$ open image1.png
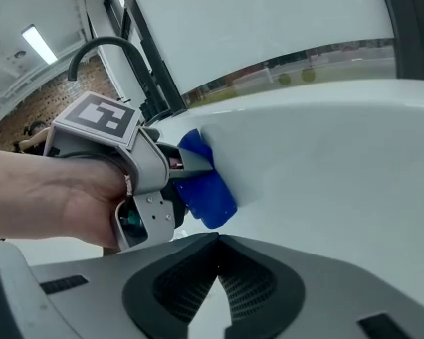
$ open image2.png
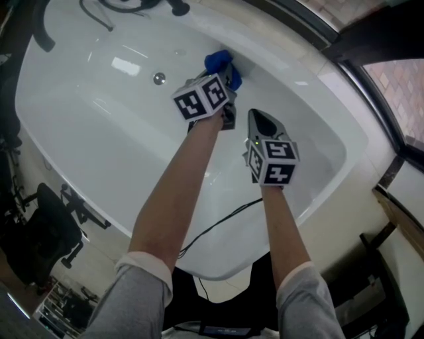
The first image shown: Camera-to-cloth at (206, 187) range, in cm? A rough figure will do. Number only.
20
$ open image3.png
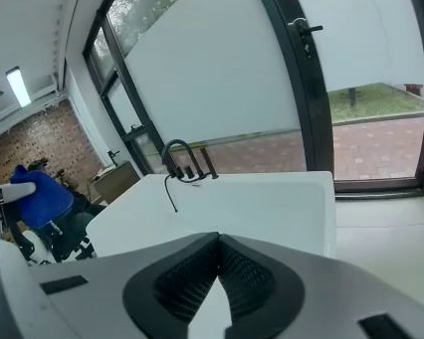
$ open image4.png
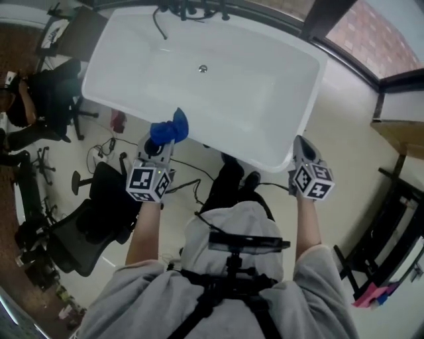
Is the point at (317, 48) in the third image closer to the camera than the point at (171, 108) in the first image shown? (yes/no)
No.
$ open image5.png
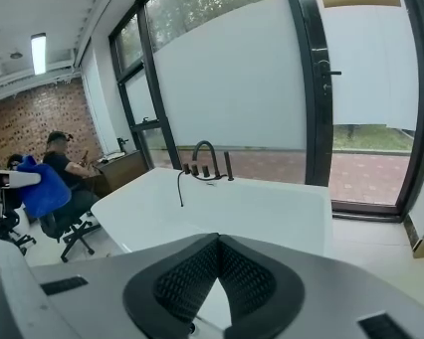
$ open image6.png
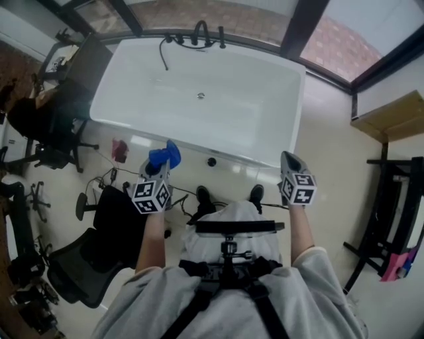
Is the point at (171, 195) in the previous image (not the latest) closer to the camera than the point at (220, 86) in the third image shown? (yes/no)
No.
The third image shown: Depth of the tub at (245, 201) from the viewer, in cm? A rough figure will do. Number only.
74
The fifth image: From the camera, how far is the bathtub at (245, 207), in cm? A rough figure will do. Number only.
90
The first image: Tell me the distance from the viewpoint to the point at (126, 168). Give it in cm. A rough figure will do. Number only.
11
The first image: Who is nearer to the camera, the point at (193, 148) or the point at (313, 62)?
point at (193, 148)
